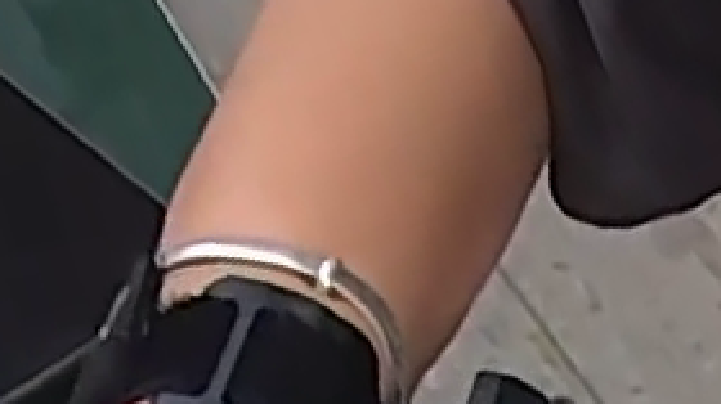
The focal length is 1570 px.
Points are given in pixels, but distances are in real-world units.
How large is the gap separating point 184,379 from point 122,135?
14.9 cm

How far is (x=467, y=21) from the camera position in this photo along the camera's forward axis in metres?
0.336

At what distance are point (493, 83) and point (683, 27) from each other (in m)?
0.043

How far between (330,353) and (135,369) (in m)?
0.035

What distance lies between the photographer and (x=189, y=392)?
0.254m

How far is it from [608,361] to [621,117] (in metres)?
0.992

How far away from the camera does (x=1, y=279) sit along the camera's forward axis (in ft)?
1.163

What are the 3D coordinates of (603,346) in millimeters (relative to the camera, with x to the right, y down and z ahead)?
(201, 119, 1323)

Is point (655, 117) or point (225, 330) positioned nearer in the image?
point (225, 330)

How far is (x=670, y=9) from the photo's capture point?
34.1 centimetres

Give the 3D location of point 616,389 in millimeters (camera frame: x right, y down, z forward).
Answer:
(208, 153, 1304)

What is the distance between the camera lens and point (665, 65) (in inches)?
13.89

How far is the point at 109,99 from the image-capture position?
40.1 centimetres

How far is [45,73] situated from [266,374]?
0.562 feet

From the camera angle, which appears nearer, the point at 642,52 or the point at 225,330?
the point at 225,330

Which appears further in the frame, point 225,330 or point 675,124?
point 675,124

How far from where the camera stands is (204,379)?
254mm

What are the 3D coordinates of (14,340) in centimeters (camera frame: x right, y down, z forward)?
(-7.8, 3.1, 34.7)

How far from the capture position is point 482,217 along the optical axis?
13.63 inches

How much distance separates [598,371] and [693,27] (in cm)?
101.8

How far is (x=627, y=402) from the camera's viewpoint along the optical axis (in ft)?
4.275
